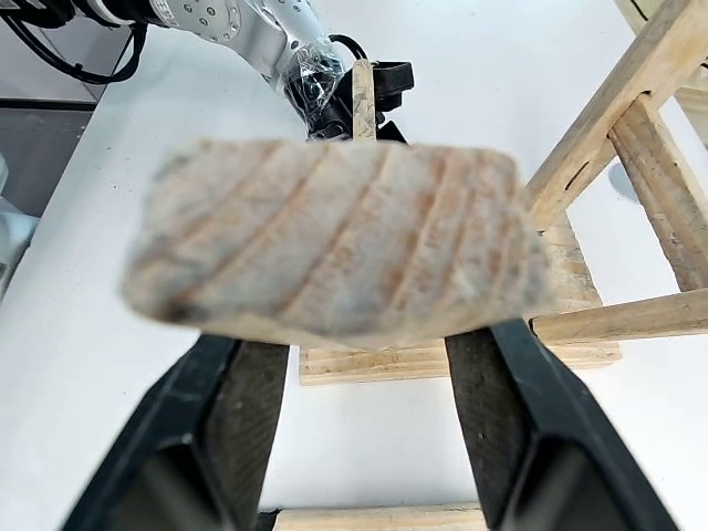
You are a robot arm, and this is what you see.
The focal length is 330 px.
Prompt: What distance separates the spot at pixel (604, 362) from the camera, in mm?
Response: About 235 millimetres.

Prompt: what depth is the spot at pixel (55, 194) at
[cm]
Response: Its depth is about 29.1 centimetres.

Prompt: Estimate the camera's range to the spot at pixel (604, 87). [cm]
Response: Close to 17.7 centimetres.

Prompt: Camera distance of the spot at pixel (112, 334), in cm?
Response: Maybe 24.1 centimetres.

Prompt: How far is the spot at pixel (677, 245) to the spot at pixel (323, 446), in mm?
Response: roughly 216 millimetres

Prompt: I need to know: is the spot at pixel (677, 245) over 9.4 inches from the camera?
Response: nope

